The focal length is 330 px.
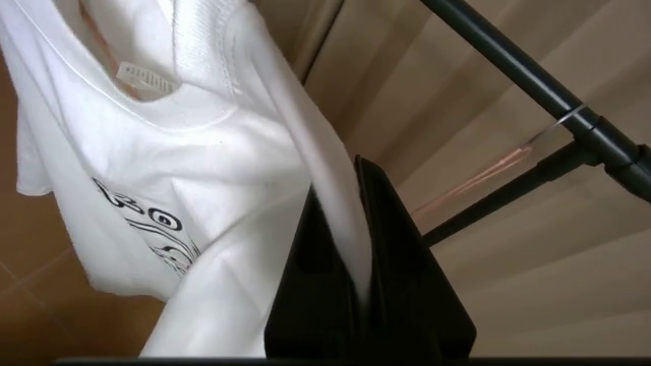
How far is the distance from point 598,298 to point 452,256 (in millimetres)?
382

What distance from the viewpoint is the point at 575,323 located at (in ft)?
3.147

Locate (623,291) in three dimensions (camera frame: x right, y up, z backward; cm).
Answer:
(75.1, -27.5, -81.1)

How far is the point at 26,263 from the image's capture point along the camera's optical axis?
100.7 cm

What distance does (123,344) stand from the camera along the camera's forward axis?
3.360ft

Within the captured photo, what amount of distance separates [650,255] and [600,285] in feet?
0.497

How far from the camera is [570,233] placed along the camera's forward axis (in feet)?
2.632

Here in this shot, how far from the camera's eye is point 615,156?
0.278 m

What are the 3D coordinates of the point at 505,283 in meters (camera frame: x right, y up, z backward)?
(0.570, -0.318, -1.020)

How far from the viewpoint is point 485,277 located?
1049mm

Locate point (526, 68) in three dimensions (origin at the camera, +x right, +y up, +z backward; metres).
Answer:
(0.172, 0.096, -0.276)

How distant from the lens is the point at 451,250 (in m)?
1.059

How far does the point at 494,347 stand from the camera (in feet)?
4.121

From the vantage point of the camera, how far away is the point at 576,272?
857 millimetres
